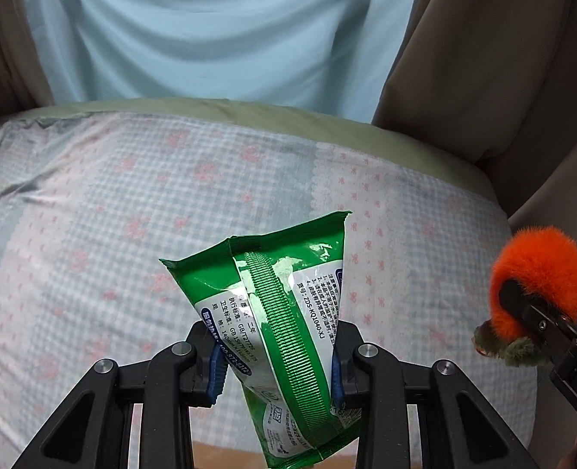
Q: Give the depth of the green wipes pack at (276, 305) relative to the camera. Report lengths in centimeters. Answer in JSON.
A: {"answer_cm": 8.8}
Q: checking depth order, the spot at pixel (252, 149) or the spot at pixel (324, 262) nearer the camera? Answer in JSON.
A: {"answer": "spot at pixel (324, 262)"}
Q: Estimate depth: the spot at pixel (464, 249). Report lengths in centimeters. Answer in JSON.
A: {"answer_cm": 45.2}
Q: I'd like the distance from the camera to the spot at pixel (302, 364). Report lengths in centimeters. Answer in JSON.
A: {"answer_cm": 8.3}
